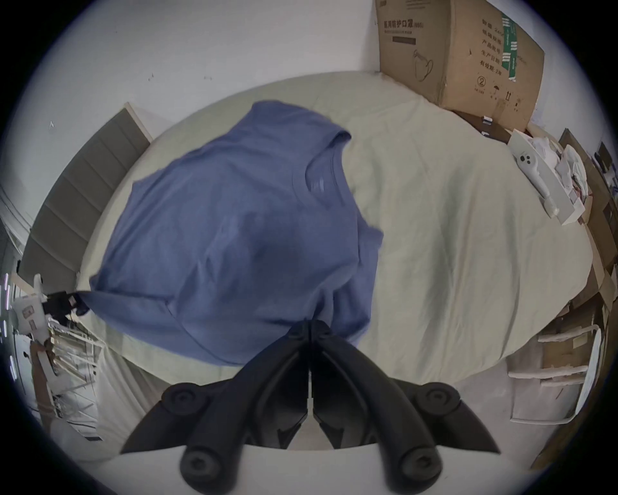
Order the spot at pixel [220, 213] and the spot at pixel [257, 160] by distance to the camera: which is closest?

The spot at pixel [220, 213].

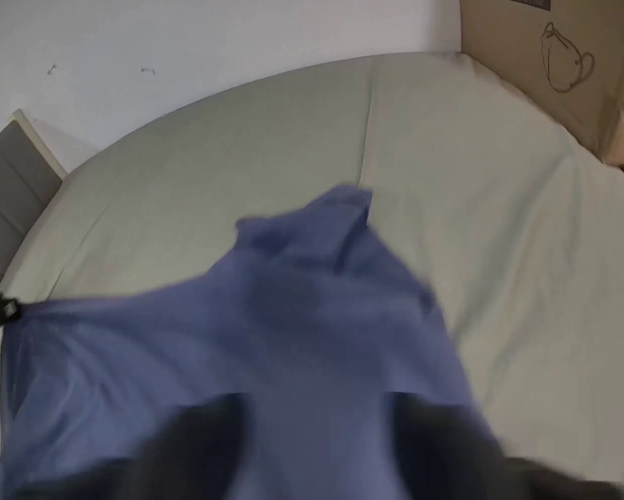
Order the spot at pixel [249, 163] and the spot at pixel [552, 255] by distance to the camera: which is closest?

The spot at pixel [552, 255].

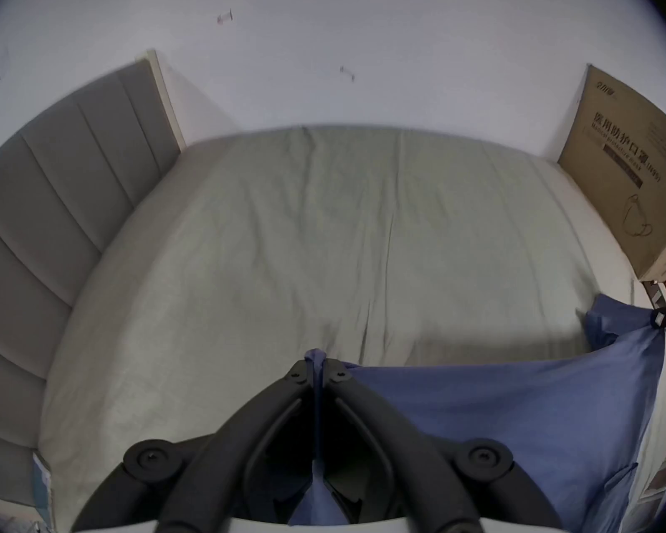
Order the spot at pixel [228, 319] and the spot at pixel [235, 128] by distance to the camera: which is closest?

The spot at pixel [228, 319].

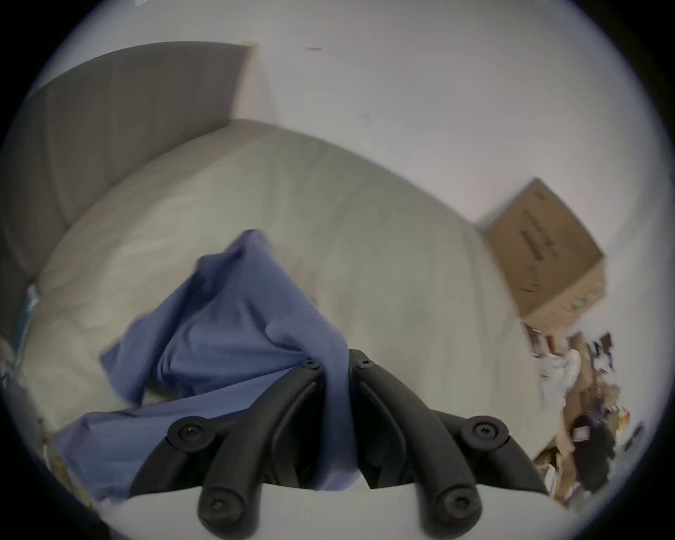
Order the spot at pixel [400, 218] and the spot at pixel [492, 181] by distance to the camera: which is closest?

The spot at pixel [400, 218].

